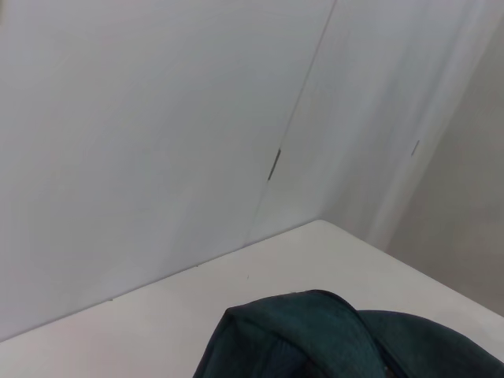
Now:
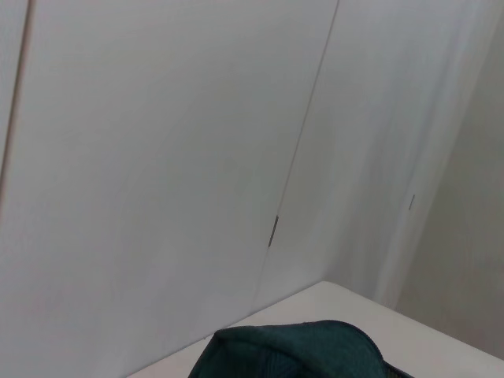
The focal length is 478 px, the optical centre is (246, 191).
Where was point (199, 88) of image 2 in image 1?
out of view
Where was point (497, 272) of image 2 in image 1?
[490, 224]
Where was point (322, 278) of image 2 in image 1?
[318, 216]
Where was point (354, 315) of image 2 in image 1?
[347, 254]
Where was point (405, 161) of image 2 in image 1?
[415, 103]
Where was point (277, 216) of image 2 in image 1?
[279, 149]
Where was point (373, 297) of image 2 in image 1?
[365, 239]
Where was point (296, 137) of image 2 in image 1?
[307, 66]
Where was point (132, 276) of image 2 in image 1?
[127, 198]
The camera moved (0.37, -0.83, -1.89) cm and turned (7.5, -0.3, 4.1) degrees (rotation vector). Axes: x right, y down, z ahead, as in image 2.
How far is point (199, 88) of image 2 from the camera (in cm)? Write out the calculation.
In image 1: out of view, so can't triangulate
Depth ≈ 39.7 cm
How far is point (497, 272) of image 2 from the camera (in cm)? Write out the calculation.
In image 1: (490, 224)
Lens distortion: small
With the camera's turn undone = (490, 224) rotated by (-7.5, 0.3, -4.1) degrees = (501, 270)
Disparity in x = 501 − 497 = 4 px, too small to triangulate
Depth ≈ 145.6 cm
